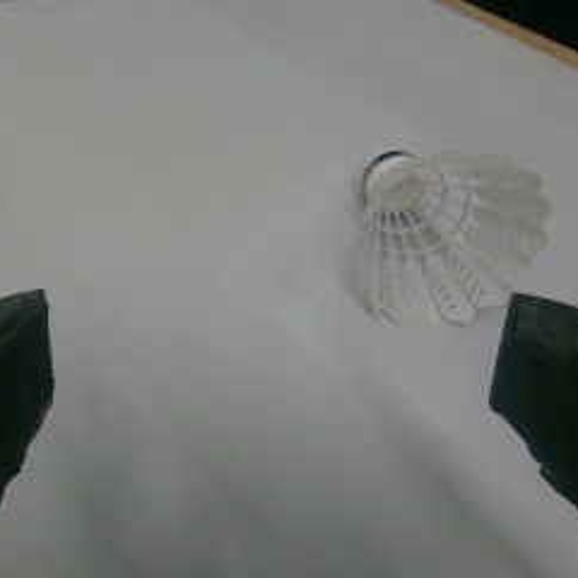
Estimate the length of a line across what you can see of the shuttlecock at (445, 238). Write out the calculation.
True span ≈ 6.6 cm
Opposite edges: (360, 238), (545, 238)
Apparent span = 545 - 360 = 185 px
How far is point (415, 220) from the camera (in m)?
0.221
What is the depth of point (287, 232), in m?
0.213
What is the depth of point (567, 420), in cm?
7.6
